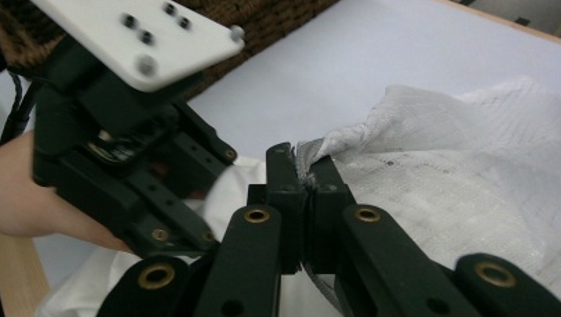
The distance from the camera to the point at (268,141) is 289 millimeters.
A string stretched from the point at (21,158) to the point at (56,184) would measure 50 millimeters.
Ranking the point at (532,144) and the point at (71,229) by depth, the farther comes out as the point at (532,144).
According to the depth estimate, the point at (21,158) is 156 millimeters from the camera.
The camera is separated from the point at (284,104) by 311 millimeters.
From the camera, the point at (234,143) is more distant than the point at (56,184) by 166 millimeters.
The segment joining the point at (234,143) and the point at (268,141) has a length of 33 millimeters.
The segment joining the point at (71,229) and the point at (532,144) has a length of 318 millimeters.
